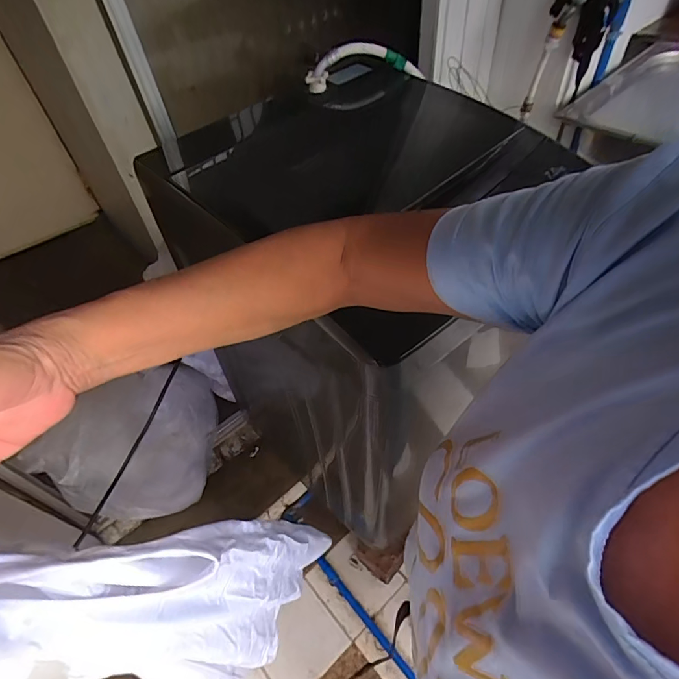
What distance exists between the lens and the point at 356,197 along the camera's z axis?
983 mm

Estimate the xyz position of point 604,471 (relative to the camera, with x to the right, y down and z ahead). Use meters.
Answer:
(0.105, 0.052, 0.169)

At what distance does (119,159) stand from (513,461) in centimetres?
166.1

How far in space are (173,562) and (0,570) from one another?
0.162 metres

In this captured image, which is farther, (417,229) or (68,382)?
(417,229)

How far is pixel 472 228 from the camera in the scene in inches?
9.96

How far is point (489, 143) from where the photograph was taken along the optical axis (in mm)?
848

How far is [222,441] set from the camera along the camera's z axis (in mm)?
1370

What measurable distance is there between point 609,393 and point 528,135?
2.106 ft

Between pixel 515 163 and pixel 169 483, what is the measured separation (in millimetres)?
1036

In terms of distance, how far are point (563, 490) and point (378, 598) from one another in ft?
3.720

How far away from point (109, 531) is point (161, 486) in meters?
0.291

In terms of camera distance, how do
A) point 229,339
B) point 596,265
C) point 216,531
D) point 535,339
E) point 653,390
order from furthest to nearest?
point 216,531 > point 229,339 > point 535,339 > point 596,265 > point 653,390

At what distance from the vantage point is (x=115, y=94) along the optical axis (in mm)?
1241

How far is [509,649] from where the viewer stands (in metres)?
0.181

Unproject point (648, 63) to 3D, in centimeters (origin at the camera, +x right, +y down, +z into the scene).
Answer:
(94.2, -84.1, 130.6)

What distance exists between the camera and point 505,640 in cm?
18.4

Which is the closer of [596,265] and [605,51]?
[596,265]

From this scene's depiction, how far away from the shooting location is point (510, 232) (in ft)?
0.776

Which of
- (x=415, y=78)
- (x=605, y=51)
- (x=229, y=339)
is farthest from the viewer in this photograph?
(x=605, y=51)

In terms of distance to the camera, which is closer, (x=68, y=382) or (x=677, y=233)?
(x=677, y=233)

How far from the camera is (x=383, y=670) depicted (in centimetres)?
103.6

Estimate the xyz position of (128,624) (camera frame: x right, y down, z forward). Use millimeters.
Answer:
(-189, 256, 384)
